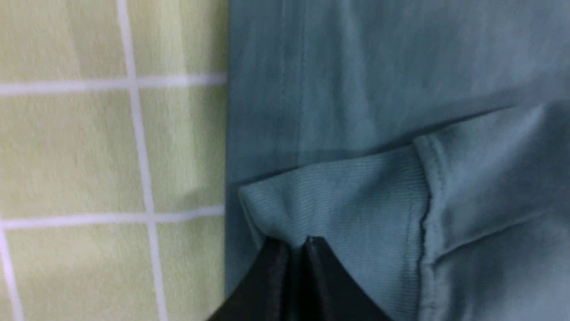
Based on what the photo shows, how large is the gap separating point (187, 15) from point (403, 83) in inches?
2.59

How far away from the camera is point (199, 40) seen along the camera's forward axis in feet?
0.382

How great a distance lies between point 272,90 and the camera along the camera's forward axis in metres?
0.117

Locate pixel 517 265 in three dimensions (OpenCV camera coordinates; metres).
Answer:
(0.071, 0.031, 0.124)

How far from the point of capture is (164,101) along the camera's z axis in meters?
0.119

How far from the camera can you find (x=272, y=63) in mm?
116

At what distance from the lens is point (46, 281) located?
130mm

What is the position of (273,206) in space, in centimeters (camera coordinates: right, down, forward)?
(-0.4, 1.2, 11.7)

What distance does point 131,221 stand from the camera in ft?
0.418

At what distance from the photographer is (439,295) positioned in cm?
12.8

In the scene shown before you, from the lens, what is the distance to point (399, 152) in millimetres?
123

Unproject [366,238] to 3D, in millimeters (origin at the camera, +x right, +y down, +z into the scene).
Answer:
(25, 23, 125)

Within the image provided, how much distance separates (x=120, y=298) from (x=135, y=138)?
54 millimetres

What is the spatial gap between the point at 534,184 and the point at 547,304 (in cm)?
3.7

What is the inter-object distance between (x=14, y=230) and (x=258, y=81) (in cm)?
8.9

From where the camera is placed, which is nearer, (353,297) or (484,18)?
(353,297)

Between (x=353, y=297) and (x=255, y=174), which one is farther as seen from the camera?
(x=255, y=174)

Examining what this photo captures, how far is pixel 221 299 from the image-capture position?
0.136 meters

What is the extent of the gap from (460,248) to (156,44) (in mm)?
112

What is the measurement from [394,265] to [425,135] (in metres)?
0.042
